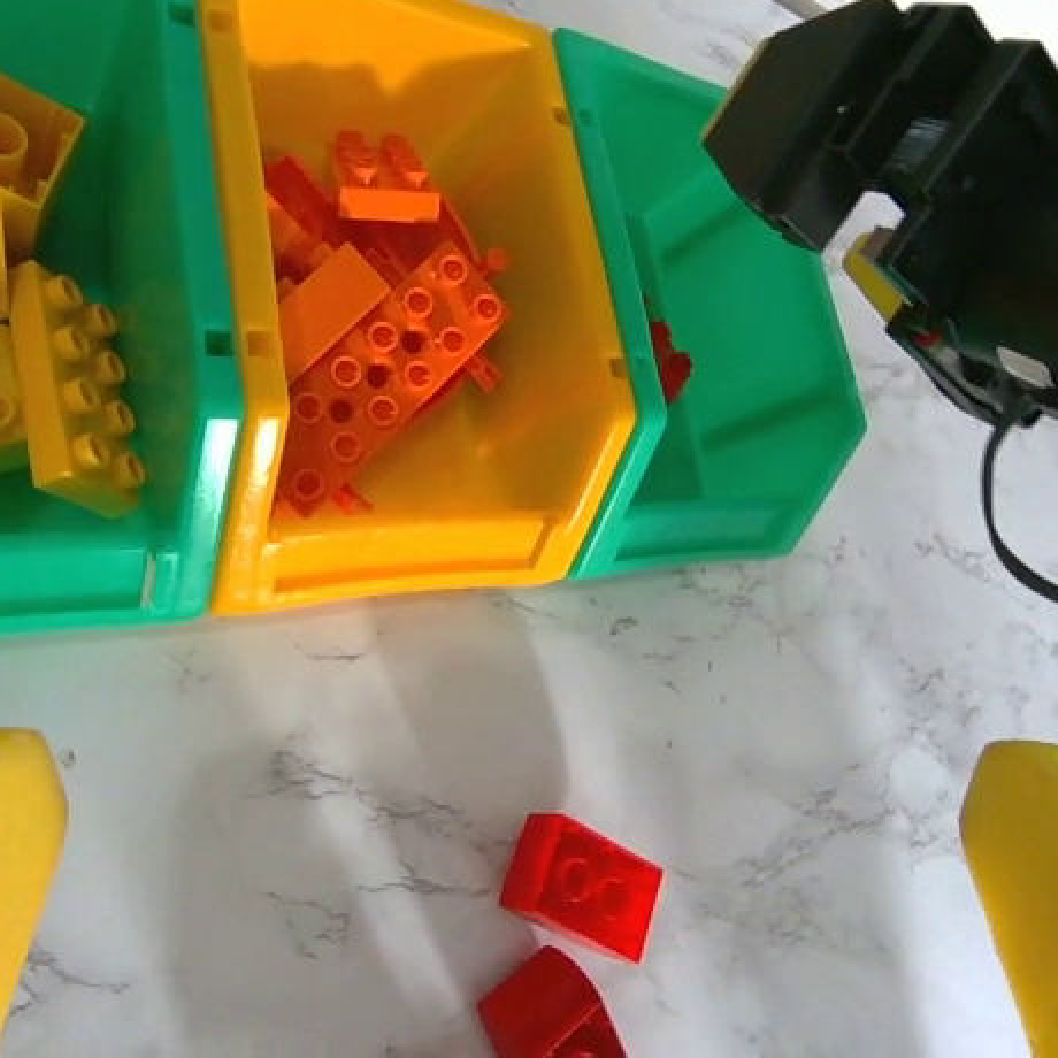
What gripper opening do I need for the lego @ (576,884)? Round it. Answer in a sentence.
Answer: From the image, the width of the lego @ (576,884) is estimated at 3 cm.
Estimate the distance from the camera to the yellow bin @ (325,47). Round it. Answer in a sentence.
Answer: From where the picture was taken, the yellow bin @ (325,47) is about 27 cm away.
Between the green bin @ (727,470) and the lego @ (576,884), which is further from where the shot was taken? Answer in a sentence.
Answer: Of the two, the lego @ (576,884) and the green bin @ (727,470), the farther is the green bin.
